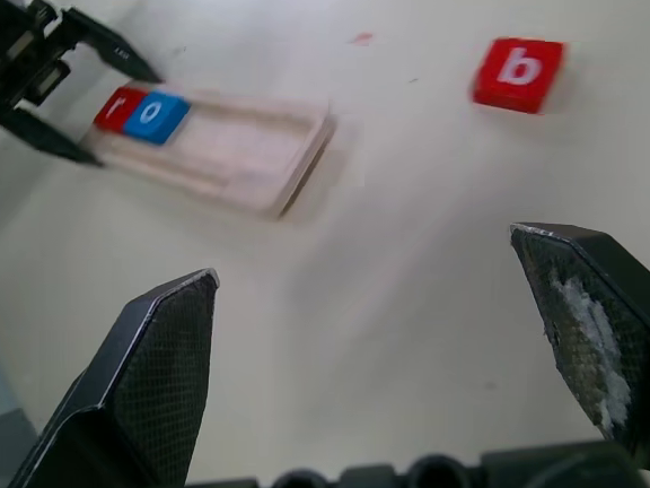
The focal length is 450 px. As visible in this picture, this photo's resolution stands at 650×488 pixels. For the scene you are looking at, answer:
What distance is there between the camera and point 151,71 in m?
0.28

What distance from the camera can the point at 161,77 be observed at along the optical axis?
28.0 centimetres

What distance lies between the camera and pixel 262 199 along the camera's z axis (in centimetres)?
20.8

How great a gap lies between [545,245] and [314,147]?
0.14 meters

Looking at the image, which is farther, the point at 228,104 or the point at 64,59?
the point at 64,59

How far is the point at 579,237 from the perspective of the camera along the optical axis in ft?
0.25

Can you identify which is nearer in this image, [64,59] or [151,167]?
[151,167]

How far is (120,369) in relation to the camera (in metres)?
0.06

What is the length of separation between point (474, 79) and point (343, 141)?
0.07 m

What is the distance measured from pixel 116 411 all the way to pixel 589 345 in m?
0.07

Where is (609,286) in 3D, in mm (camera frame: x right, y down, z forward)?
(43, 6, 67)

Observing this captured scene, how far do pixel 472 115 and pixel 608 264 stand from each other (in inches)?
5.37

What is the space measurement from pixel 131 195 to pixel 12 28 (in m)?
0.12

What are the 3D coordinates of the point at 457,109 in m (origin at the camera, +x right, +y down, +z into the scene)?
(0.059, -0.060, 0.197)

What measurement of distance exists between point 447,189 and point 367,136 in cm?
4.8

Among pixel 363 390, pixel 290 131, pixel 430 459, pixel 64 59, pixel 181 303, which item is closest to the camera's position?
pixel 430 459

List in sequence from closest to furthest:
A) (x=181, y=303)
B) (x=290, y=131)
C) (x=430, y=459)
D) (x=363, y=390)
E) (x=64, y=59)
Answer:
(x=430, y=459), (x=181, y=303), (x=363, y=390), (x=290, y=131), (x=64, y=59)

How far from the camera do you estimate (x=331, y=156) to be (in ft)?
0.68

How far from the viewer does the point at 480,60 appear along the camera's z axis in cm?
20.2

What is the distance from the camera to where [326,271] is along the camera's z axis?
18.1 cm

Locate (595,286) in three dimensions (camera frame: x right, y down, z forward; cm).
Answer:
(4.3, 0.7, 7.0)

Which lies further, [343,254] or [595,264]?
[343,254]

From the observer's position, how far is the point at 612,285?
0.07m
